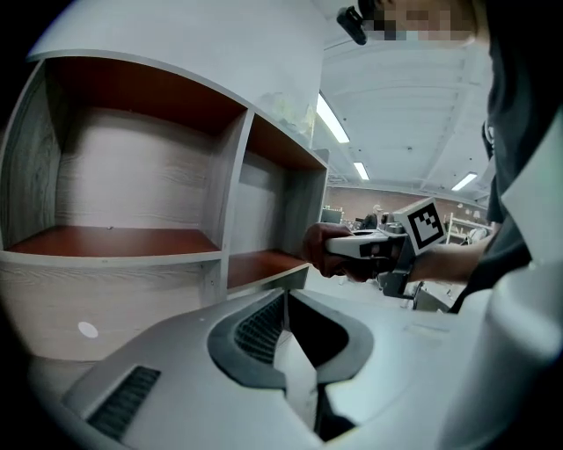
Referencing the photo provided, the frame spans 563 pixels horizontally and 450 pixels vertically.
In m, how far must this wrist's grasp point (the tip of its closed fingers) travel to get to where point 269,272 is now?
0.181

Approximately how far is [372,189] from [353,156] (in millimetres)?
1834

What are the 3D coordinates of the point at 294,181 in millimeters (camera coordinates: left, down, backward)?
(-35, -139, -418)

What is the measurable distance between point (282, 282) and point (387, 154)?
377.0 centimetres

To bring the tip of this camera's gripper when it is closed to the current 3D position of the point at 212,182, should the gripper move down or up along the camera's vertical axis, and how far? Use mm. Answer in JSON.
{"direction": "up", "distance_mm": 128}

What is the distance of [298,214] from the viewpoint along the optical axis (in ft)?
1.329

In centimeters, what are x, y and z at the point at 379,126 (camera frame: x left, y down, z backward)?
(-174.4, -179.1, -176.9)

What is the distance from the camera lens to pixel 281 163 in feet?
1.206

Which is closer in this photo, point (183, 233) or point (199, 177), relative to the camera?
point (183, 233)

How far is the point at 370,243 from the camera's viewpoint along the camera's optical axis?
17.8cm

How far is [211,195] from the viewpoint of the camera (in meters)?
0.210

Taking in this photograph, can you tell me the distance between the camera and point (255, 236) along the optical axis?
0.379 m

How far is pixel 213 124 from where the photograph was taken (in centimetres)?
19.1

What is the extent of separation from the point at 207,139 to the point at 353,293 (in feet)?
8.556

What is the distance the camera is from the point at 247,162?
1.026 ft

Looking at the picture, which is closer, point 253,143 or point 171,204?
point 171,204

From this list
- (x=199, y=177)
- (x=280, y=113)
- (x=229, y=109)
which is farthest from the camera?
(x=199, y=177)

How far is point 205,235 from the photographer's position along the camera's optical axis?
22.1 cm

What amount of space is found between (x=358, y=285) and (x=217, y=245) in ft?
9.353

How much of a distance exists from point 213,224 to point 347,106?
2.609 m

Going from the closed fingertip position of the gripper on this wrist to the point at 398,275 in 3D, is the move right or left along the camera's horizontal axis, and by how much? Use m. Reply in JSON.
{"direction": "right", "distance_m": 0.176}

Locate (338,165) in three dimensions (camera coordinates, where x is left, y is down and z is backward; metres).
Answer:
(-1.768, -1.904, -3.920)

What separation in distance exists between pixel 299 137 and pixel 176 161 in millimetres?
245

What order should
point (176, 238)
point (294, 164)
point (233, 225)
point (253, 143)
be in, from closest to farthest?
1. point (176, 238)
2. point (253, 143)
3. point (233, 225)
4. point (294, 164)

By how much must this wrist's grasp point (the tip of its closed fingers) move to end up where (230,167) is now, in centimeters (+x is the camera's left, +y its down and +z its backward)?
(8.2, -13.2, -5.9)

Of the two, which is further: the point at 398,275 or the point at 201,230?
the point at 201,230

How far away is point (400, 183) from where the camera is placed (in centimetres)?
356.4
